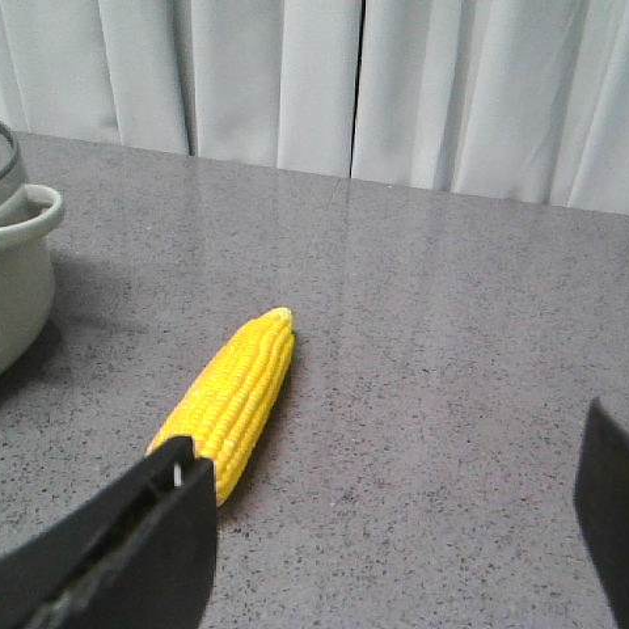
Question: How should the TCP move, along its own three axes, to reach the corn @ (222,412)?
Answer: 92 millimeters to the left, then 114 millimeters down, then 216 millimeters forward

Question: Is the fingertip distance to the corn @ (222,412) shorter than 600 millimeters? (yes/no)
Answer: yes

